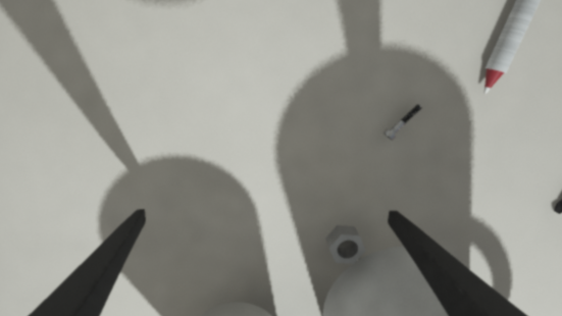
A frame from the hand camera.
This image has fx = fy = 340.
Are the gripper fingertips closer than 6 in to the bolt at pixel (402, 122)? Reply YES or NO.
YES
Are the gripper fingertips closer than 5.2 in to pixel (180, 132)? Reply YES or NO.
YES
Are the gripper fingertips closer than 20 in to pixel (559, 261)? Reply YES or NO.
YES
